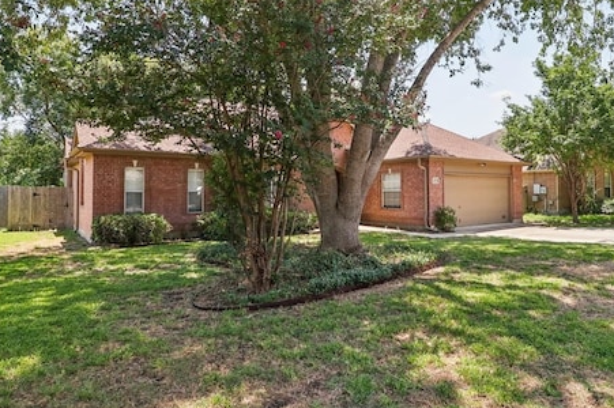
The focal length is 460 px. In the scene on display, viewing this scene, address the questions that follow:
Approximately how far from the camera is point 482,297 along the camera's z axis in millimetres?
6146

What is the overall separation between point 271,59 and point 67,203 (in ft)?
54.8

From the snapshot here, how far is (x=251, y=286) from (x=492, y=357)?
3679 mm

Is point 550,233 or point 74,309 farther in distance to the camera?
point 550,233

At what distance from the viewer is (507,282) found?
7.05 meters

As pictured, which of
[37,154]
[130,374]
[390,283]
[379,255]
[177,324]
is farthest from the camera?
[37,154]

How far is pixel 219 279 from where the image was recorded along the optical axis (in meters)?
7.85

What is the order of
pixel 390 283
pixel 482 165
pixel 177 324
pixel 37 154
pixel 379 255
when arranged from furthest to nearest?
pixel 37 154 > pixel 482 165 > pixel 379 255 > pixel 390 283 > pixel 177 324

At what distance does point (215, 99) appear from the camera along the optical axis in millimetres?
6090

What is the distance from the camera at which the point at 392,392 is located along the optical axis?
11.6 ft

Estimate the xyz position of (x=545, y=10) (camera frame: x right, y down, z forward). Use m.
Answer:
(6.24, -5.08, 11.19)

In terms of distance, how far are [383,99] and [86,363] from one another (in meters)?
4.87

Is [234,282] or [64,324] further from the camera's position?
[234,282]

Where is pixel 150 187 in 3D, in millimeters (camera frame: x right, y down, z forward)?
(-4885, -567, 15170)

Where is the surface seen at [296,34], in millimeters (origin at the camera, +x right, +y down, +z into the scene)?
(-125, -2075, 5563)

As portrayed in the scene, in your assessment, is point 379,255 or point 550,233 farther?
point 550,233

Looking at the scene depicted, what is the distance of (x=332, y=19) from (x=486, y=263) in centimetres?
573

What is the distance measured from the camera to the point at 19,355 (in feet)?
15.6

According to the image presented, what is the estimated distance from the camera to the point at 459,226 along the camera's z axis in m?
17.4

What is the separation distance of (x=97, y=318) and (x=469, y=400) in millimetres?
4486

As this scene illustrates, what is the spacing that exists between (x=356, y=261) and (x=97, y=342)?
4365 millimetres

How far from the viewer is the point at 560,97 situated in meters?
16.9

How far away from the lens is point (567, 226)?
56.5 feet
